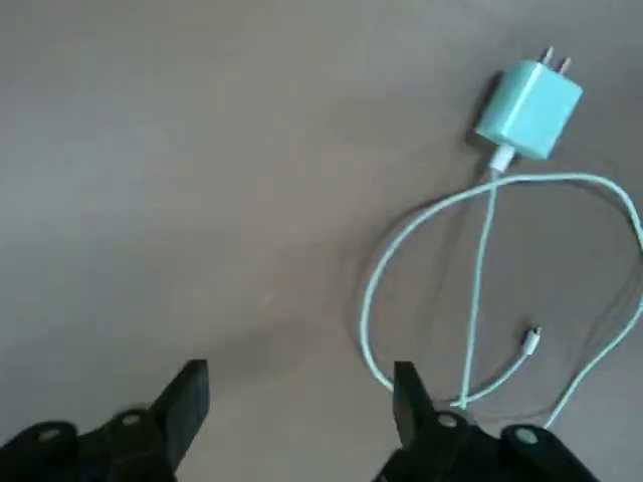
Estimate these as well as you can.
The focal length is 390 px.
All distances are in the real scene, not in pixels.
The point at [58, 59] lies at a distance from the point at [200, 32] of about 3.0 inches.
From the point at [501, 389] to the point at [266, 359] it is 7.2 inches.
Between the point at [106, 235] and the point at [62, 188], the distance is 1.4 inches.
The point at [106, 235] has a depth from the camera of 9.3 inches.
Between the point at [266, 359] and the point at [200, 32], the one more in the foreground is the point at [200, 32].
